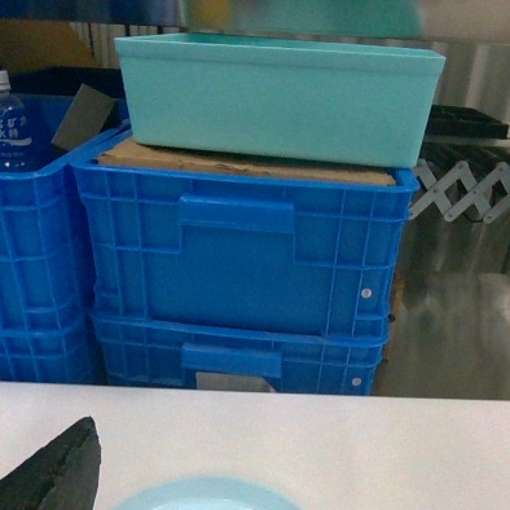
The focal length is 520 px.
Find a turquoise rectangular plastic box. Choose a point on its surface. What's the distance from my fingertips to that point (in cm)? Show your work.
Where the fingertips would meet: pixel (311, 439), depth: about 10.1 cm
Turquoise rectangular plastic box: pixel (280, 97), depth: about 49.4 cm
Forward = object depth - fingertip depth = 49.4 - 10.1 = 39.3 cm
Right of the fingertips: about 0.5 cm
Down from the fingertips: about -23.7 cm
Total distance = sqrt(forward^2 + right^2 + down^2) = sqrt(39.3^2 + 0.5^2 + (-23.7)^2) = 45.9 cm
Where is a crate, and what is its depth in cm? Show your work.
Pixel: (145, 352)
Edge pixels: (103, 349), (375, 368)
Apparent size = sqrt((375 - 103)^2 + (368 - 349)^2) = 273 px
Real size: about 29.3 cm
Depth = focal length * real size / apparent size = 520 * 29.3 / 273 = 55.8 cm
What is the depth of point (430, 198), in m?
1.38
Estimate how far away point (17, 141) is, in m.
0.73
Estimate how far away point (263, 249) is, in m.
0.49
